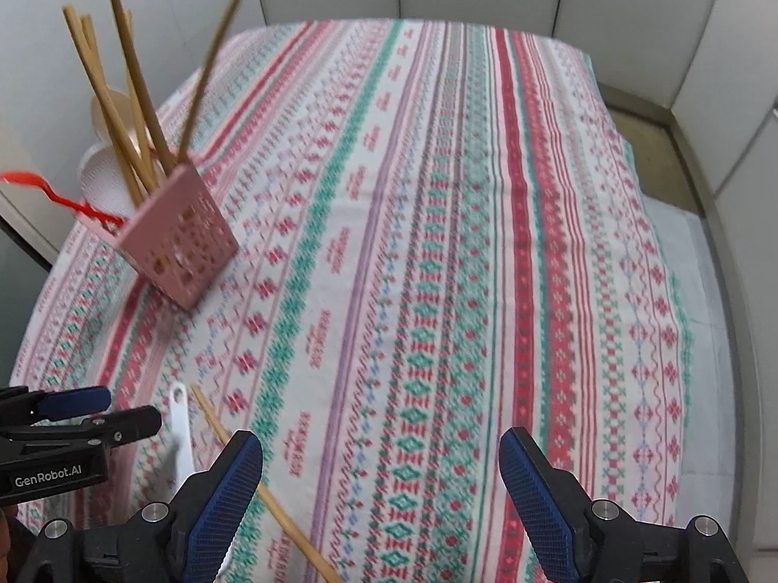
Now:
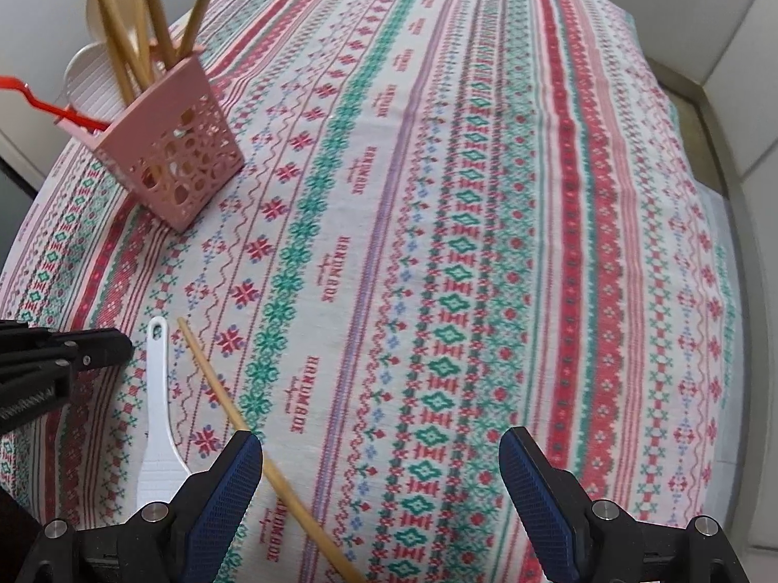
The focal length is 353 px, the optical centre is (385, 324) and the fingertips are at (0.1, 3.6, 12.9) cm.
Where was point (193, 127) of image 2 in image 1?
[193, 221]
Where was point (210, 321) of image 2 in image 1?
[218, 387]
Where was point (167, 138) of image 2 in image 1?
[173, 233]
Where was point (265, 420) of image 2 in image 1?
[268, 467]
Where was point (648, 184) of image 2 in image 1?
[598, 230]
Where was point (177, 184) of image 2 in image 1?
[183, 270]
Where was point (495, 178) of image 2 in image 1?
[453, 247]
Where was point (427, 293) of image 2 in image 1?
[398, 354]
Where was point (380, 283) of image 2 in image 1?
[357, 349]
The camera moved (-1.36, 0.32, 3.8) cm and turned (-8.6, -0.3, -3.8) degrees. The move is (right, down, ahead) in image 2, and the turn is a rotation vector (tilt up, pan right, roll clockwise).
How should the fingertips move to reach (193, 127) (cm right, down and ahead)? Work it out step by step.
Same point in image 1: (193, 221)
Lens distortion: too large to triangulate
Estimated depth ≈ 14.8 cm
Right of the camera ≈ -10.4 cm
Down from the camera ≈ -10.7 cm
Offset = (right, down, depth) - fingertips = (-10.4, -10.7, 14.8) - (0.1, 3.6, 12.9) = (-10.5, -14.3, 1.9) cm
Between the fingers? no
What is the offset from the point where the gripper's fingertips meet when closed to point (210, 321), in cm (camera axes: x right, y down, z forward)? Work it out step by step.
Same point in image 1: (218, 387)
Lens distortion: too large to triangulate
Estimated depth ≈ 17.5 cm
Right of the camera ≈ -9.6 cm
Down from the camera ≈ -0.1 cm
Offset = (right, down, depth) - fingertips = (-9.6, -0.1, 17.5) - (0.1, 3.6, 12.9) = (-9.7, -3.7, 4.6) cm
Between the fingers? no
